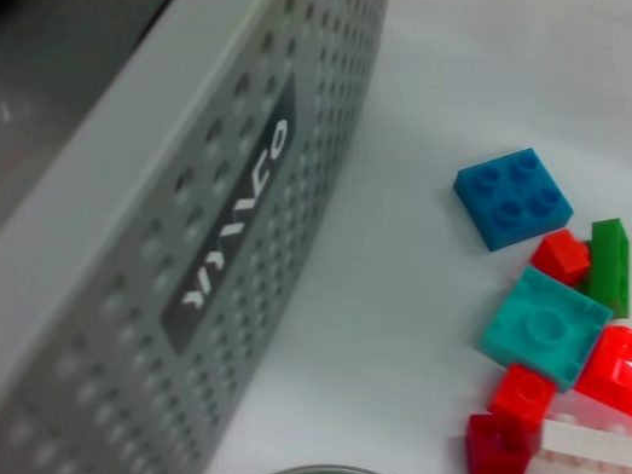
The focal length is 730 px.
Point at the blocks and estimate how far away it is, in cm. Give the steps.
Pixel: (546, 327)
Opposite edges: (500, 305), (588, 355)
Apparent span = √((588 − 500)² + (355 − 305)²) = 101 px
Physical span ≈ 3.1 cm
Distance = focal length × physical span ÷ apparent span = 730 × 3.1 ÷ 101 = 22.4 cm
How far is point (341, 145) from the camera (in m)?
0.239
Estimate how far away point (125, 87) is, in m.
0.084
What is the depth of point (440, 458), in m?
0.225
